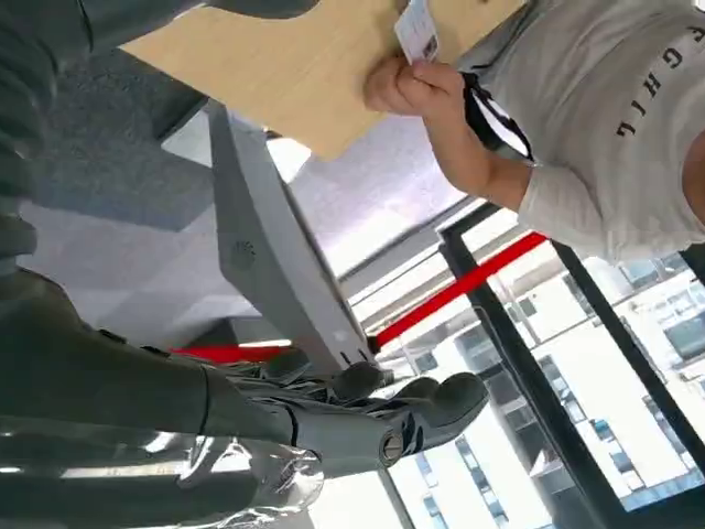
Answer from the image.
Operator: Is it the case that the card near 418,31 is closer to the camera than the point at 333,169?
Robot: Yep.
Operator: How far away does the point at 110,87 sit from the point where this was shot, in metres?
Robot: 1.320 m.
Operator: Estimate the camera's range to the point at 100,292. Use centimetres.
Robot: Roughly 226.1 cm from the viewpoint.
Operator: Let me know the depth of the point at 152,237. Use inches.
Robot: Looks like 80.8 in.
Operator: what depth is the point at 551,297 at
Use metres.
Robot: Close to 3.464 m.
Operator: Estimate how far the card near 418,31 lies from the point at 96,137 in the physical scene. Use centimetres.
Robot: About 125.5 cm, straight-line.
